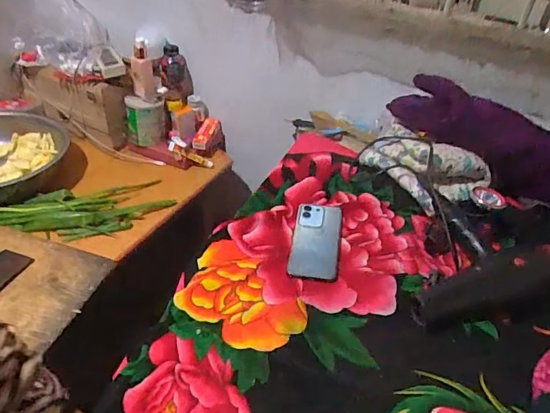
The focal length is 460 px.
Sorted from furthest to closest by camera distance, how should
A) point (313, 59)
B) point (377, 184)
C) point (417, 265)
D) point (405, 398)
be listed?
point (313, 59), point (377, 184), point (417, 265), point (405, 398)

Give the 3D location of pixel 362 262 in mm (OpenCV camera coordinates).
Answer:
(139, 88, 722)

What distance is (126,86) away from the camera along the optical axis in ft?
3.86

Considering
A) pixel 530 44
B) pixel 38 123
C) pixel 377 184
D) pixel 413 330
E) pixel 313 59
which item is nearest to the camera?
pixel 413 330

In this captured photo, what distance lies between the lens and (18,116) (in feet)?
4.07

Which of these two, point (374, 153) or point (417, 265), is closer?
point (417, 265)

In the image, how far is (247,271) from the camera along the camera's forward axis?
71.7 centimetres

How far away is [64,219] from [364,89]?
748 millimetres

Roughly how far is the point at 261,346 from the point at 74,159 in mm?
861

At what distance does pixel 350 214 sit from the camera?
0.80 meters

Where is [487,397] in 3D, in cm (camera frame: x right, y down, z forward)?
(26.4, 23.7, 56.7)

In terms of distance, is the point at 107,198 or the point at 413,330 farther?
the point at 107,198

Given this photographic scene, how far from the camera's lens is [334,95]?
113.2 centimetres

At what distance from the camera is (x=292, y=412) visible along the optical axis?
1.817ft

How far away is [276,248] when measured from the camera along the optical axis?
751 mm

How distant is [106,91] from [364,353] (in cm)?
95.2

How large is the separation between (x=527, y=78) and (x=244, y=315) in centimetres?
76.4

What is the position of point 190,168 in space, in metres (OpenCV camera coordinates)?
(-0.230, -0.103, 1.236)

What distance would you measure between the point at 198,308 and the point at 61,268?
372 millimetres

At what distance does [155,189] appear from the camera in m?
1.17

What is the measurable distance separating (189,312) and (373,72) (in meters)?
0.70

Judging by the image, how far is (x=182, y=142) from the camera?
1.24 m

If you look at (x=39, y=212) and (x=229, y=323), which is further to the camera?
(x=39, y=212)
